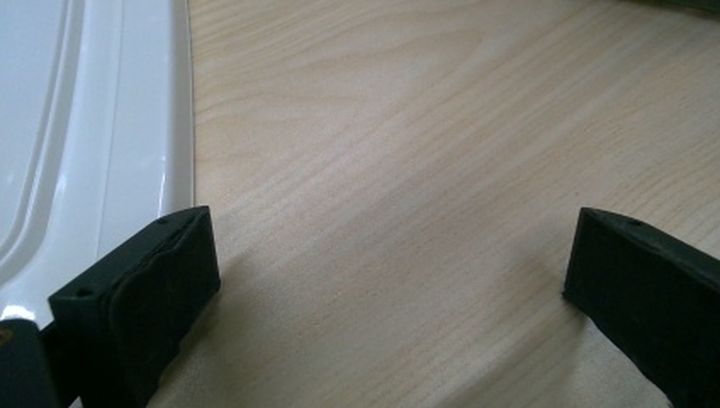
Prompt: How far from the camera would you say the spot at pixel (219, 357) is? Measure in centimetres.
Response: 9.5cm from the camera.

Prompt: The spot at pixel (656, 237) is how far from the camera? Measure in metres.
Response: It's roughly 0.070m from the lens.

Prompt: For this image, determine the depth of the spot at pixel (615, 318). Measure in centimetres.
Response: Its depth is about 7.5cm.

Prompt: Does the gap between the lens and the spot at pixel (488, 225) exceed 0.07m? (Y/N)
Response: Y

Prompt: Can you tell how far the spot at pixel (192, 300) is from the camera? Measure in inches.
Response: 3.0in.

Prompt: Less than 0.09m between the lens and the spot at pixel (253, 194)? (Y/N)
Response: N

